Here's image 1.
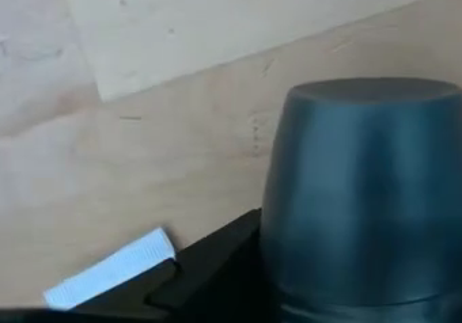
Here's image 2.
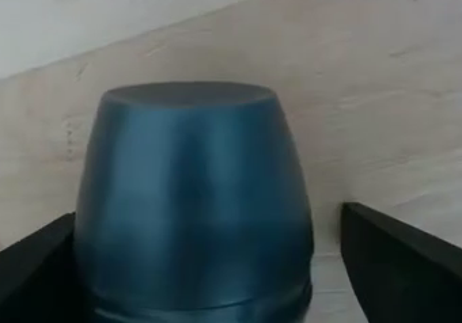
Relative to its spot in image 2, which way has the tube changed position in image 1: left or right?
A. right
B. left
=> A
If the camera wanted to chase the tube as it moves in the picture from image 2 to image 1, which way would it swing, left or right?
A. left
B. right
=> B
